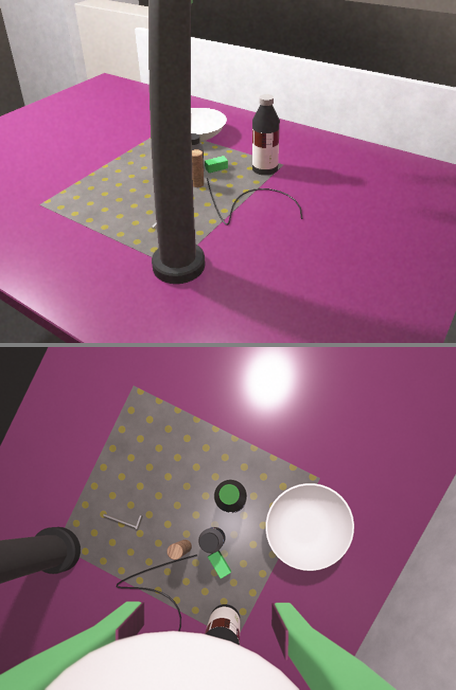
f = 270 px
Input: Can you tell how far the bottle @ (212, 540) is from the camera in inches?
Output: 16.6
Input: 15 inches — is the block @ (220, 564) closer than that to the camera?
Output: No.
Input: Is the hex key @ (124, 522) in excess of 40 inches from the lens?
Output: No.
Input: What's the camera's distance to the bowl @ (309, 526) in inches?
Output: 19.5
